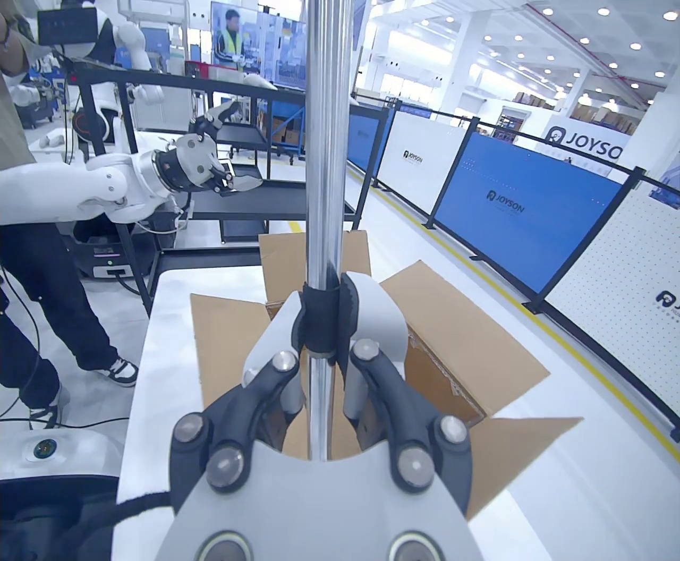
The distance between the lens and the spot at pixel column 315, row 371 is 12.8 centimeters.
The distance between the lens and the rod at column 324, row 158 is 9.0 centimeters.
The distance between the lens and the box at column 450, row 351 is 39.7 centimeters.
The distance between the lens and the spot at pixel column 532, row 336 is 162.5 centimeters.
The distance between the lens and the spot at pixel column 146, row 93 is 120.3 centimeters.
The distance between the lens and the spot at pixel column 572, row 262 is 167.2 centimeters.
